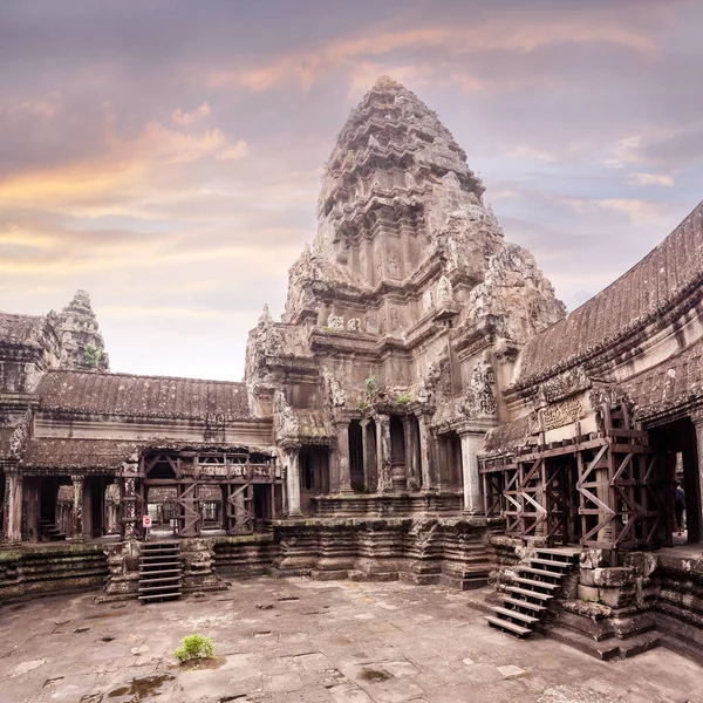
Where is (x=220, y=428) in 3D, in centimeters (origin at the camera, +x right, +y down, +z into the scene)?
(-539, 316, 2269)

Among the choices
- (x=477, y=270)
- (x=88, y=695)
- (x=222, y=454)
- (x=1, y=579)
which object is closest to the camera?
(x=88, y=695)

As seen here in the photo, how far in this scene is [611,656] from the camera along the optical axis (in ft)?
28.9

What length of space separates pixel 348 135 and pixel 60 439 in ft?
76.6

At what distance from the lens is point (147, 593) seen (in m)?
15.0

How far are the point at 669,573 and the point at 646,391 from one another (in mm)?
3504

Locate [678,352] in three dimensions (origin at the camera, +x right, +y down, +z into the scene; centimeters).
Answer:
(744, 1, 1250)

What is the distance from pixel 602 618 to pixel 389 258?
67.2ft

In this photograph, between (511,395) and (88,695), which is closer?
(88,695)

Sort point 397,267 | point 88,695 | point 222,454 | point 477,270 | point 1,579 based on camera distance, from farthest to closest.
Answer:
point 397,267, point 477,270, point 222,454, point 1,579, point 88,695

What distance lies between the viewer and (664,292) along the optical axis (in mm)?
13266

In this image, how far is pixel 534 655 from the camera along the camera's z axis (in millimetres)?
9180

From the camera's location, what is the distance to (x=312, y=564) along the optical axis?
743 inches

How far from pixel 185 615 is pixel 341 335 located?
14.2 meters

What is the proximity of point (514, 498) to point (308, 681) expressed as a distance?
10019mm

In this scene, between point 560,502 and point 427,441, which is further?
point 427,441

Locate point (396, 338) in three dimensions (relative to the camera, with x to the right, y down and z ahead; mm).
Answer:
(2077, -621, 25344)

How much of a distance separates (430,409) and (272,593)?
29.1ft

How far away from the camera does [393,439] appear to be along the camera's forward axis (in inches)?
901

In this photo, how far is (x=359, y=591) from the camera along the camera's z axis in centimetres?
1563

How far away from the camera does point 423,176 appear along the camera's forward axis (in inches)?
1143

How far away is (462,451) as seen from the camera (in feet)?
63.8

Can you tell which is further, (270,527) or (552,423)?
(270,527)
